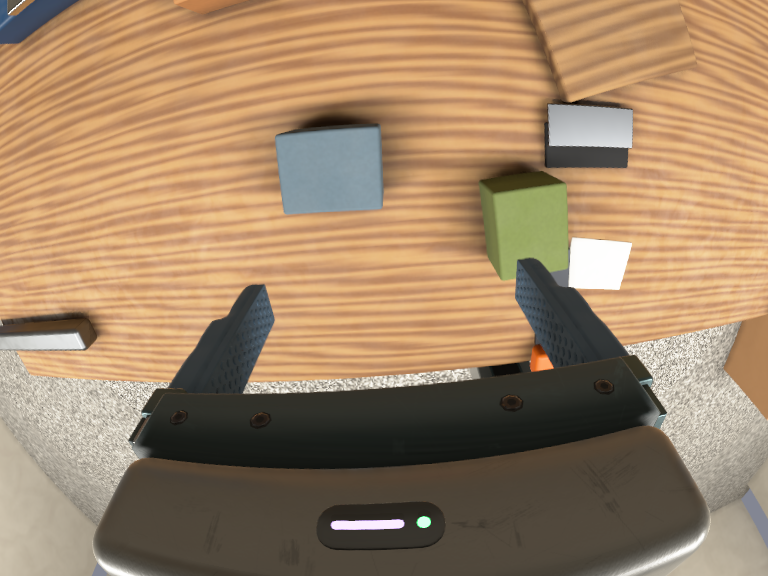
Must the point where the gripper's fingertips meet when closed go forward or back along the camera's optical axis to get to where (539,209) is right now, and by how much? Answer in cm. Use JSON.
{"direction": "forward", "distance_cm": 22.7}

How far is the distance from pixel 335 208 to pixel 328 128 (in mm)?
87

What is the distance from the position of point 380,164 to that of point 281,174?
0.106 m

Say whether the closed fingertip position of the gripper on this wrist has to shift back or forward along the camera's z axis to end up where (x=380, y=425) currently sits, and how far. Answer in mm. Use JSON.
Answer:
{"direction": "back", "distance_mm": 96}

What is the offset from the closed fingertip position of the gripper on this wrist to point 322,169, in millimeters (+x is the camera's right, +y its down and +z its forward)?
(-67, -125, 212)

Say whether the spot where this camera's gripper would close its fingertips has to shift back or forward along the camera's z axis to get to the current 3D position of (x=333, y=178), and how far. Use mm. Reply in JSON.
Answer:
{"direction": "forward", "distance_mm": 216}

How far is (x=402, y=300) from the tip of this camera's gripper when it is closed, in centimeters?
37.0

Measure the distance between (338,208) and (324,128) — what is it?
90 mm

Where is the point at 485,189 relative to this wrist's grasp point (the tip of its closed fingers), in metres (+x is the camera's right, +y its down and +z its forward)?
(0.115, -0.116, 0.253)

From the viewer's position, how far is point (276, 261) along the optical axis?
0.507 meters

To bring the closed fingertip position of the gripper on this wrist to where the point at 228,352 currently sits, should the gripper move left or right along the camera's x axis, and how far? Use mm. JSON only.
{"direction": "left", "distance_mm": 57}

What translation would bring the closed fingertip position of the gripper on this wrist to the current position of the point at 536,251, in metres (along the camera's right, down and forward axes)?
(0.175, -0.044, 0.250)

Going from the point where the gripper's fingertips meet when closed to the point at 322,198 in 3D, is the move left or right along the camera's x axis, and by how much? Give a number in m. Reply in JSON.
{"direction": "left", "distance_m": 0.069}

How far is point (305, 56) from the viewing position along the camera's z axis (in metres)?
0.382

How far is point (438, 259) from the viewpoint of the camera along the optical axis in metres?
0.503

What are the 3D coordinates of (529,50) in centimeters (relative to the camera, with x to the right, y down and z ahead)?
(17.7, -28.8, 37.0)

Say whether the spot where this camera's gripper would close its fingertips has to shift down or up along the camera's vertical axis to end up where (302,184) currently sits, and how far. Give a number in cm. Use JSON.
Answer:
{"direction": "up", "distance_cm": 11.1}

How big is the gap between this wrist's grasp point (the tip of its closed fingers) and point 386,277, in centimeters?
35.3

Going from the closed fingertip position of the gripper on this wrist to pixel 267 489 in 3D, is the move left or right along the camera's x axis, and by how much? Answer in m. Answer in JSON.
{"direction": "left", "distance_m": 0.023}

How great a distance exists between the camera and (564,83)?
36.6 centimetres
